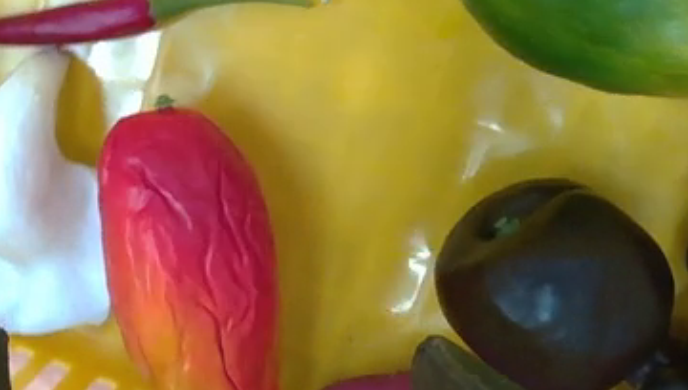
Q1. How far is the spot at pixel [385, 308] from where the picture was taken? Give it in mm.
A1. ~292 millimetres

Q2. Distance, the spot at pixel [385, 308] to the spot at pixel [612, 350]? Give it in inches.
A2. ~3.4 inches

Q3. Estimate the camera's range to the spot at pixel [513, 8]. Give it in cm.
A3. ~22.9 centimetres

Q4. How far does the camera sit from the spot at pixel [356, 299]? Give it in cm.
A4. ~29.2 centimetres

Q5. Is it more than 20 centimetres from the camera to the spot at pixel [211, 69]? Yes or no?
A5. yes

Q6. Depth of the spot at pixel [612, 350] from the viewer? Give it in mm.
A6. ~230 millimetres

